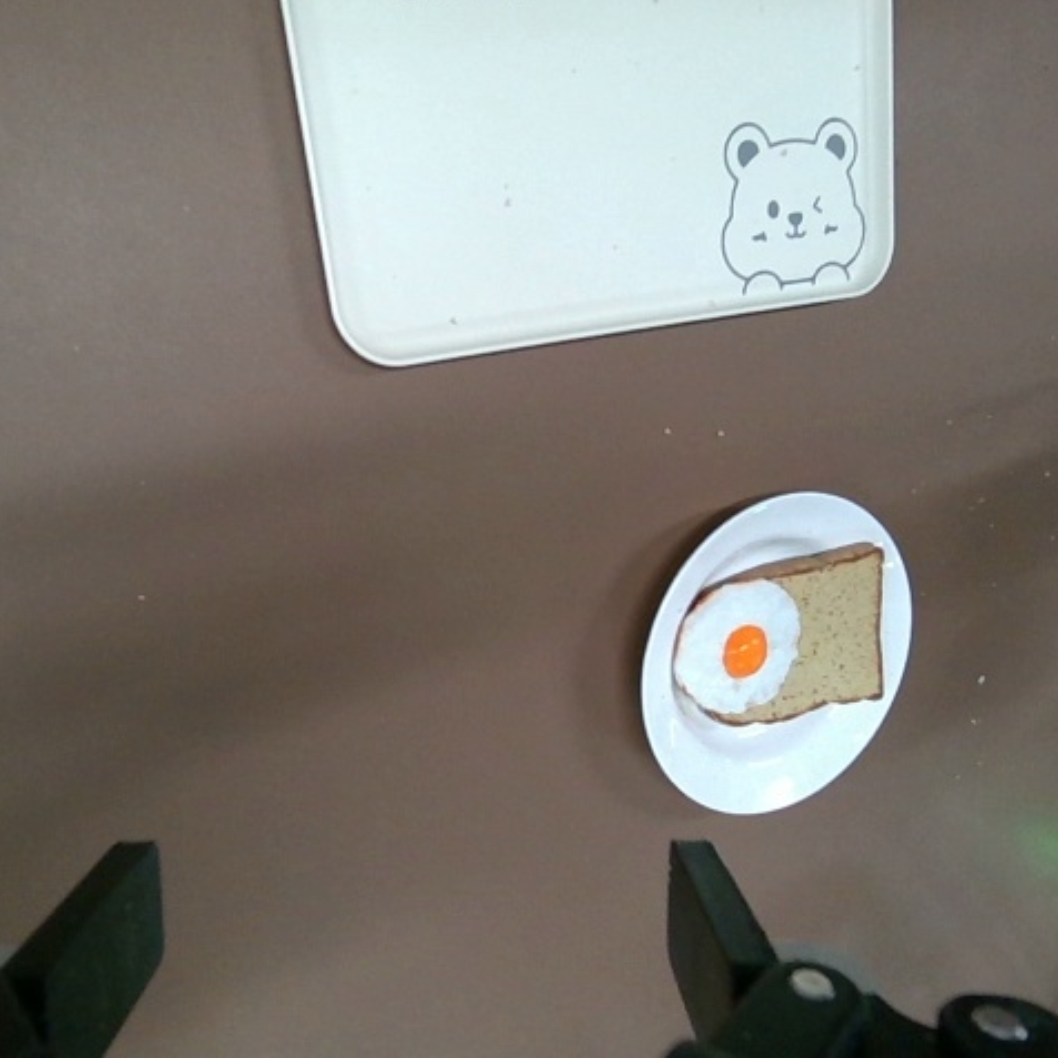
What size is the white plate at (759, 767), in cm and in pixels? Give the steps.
Real span ~ 22.3 cm
Opposite edges: (701, 803), (851, 503)
Span in the image = sqrt((851 - 701)**2 + (803 - 503)**2) = 335 px
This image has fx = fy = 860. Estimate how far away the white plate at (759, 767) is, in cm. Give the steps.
Depth = focal length * real span / span in the image = 860 * 22.3 / 335 = 57.2 cm
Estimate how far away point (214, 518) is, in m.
0.442
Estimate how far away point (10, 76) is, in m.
0.372
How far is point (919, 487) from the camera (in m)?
0.632
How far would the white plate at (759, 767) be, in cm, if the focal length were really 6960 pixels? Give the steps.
Depth = focal length * real span / span in the image = 6960 * 22.3 / 335 = 463.3 cm
